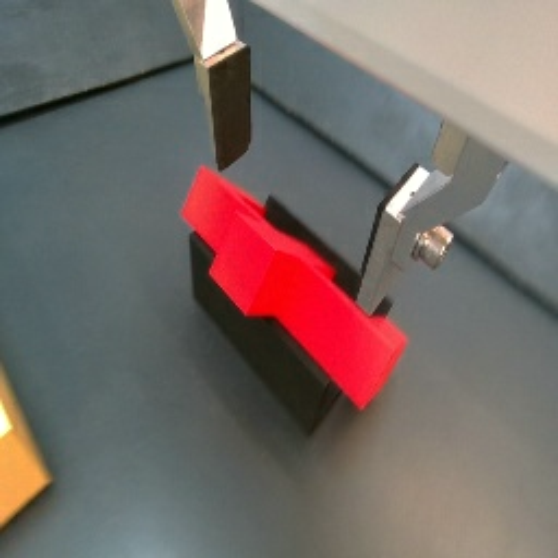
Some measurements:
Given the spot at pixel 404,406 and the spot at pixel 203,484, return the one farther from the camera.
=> The spot at pixel 404,406
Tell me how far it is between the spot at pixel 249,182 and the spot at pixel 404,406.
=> Approximately 0.220 metres
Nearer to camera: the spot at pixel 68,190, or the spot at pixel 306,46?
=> The spot at pixel 68,190
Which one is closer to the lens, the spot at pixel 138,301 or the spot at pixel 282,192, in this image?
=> The spot at pixel 138,301
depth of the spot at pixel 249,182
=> Approximately 0.357 metres
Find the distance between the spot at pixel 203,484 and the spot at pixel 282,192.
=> Approximately 0.228 metres
